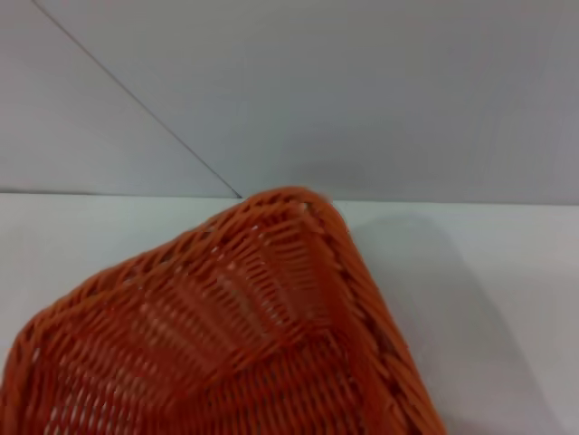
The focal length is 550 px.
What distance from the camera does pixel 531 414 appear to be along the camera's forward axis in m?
0.237

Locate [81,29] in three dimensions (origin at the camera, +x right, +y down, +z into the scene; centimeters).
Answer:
(-10.8, -9.6, 27.9)

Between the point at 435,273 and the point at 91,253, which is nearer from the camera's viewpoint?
the point at 435,273

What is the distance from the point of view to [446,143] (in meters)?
0.264

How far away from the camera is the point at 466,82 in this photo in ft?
0.734

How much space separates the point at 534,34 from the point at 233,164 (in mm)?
207

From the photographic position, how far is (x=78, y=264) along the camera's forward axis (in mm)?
458

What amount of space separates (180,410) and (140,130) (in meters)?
0.176

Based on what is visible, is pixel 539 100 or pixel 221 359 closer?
pixel 539 100

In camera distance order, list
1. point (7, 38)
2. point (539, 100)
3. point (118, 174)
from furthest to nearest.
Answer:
point (118, 174) → point (7, 38) → point (539, 100)

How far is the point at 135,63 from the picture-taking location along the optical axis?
0.953ft

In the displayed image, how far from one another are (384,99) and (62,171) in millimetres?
333

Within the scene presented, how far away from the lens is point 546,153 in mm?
247

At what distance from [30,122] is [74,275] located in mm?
126

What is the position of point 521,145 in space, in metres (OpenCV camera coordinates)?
(0.101, -0.033, 0.247)

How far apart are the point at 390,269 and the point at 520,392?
0.306 feet

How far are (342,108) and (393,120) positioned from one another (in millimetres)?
25

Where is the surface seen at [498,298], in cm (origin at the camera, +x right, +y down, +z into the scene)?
(10.0, 3.9, 27.1)

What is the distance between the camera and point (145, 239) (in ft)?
1.421

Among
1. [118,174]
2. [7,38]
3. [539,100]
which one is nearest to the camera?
[539,100]

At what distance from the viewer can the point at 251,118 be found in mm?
299

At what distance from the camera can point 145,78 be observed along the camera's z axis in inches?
11.82
